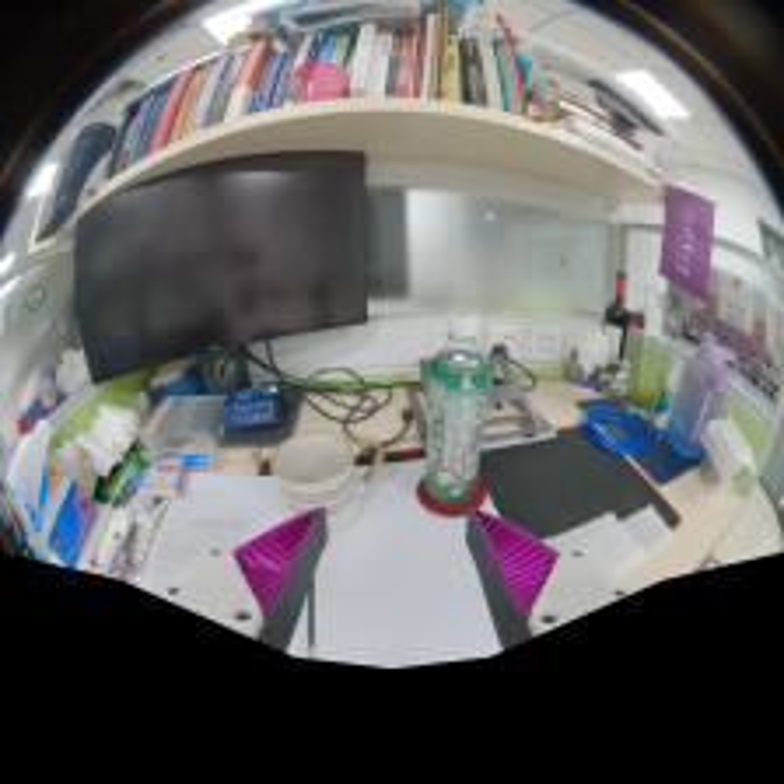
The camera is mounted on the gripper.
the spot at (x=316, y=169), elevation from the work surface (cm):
42.9
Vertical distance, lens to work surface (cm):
27.9
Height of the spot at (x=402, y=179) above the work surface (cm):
42.6
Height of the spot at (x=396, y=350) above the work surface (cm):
7.6
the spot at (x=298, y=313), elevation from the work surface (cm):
18.2
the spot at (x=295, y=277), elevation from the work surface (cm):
24.5
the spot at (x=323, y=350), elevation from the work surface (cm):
8.5
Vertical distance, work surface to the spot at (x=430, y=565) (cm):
0.0
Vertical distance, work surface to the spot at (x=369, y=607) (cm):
0.0
